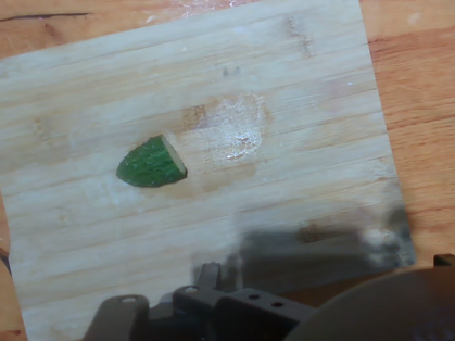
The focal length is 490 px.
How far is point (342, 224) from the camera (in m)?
0.410
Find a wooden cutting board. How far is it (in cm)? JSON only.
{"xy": [298, 83], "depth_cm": 40.8}
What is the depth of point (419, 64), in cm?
42.0
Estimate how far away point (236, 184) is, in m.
0.409
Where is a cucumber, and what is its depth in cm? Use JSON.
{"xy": [151, 162], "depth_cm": 37.4}
